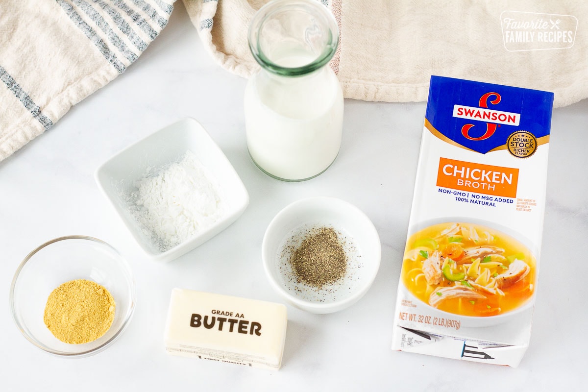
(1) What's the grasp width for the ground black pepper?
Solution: 1.7 in.
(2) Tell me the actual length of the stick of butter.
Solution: 3.2 in.
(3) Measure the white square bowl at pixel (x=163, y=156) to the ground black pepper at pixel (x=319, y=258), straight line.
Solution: 5.5 in.
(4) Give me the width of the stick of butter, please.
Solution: 1.8 in.
